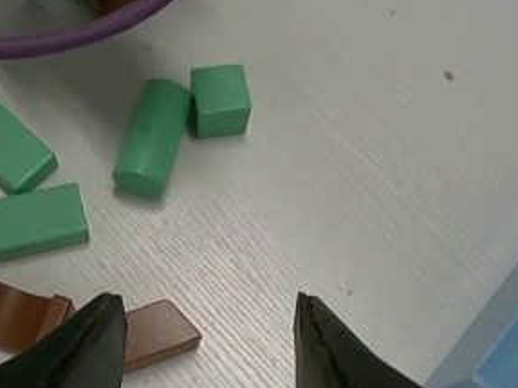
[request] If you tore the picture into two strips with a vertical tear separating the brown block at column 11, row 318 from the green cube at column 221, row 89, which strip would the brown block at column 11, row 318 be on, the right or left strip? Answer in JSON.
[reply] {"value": "left"}
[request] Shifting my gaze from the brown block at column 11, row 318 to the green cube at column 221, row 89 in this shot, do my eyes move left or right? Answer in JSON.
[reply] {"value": "right"}
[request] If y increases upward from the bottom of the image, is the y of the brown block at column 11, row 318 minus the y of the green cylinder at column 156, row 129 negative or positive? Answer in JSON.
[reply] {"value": "negative"}
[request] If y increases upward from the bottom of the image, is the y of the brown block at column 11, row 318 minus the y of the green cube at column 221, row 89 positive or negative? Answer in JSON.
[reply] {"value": "negative"}
